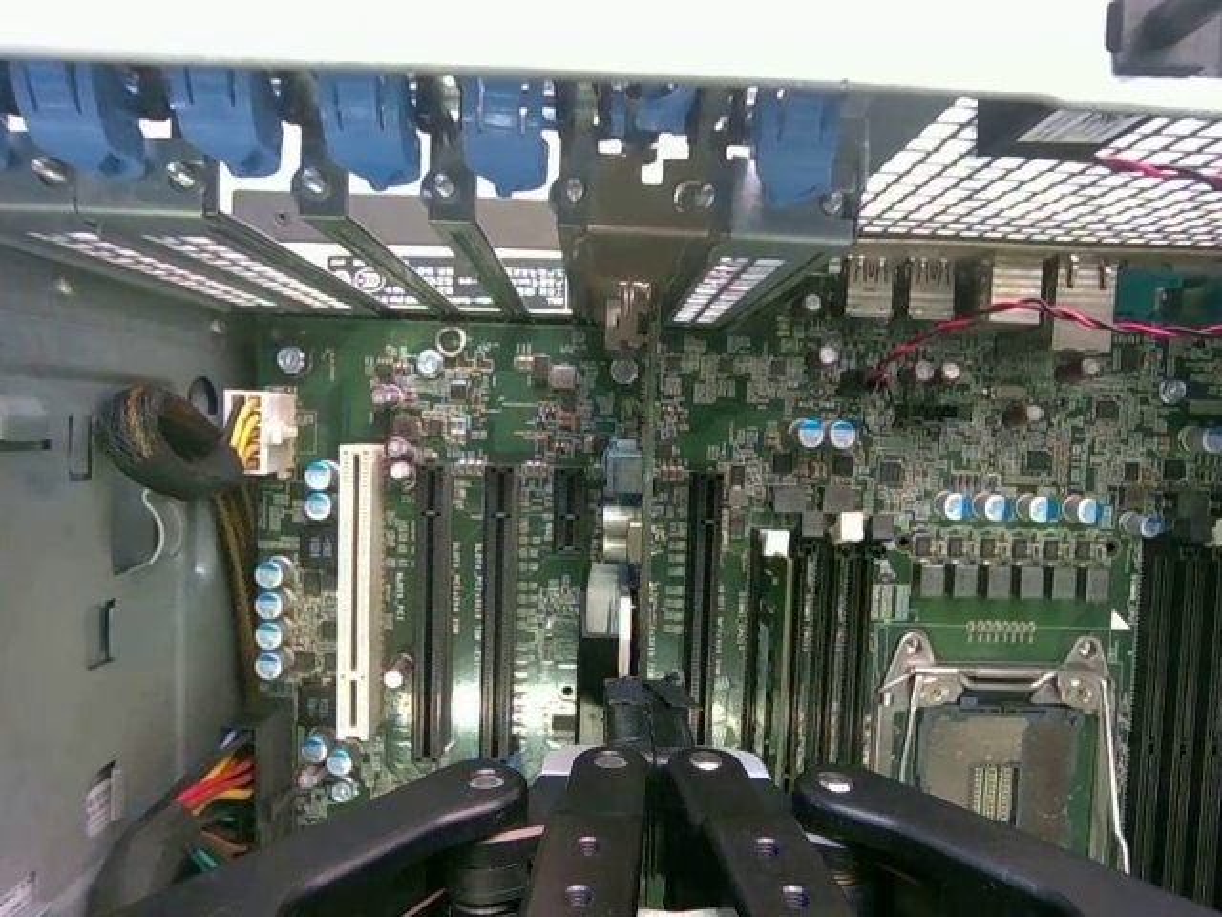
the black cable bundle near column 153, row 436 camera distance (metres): 0.163
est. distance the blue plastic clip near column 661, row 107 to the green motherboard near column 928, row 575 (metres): 0.173
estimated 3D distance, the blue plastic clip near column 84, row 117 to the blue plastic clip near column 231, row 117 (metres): 0.020
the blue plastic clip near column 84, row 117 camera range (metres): 0.102
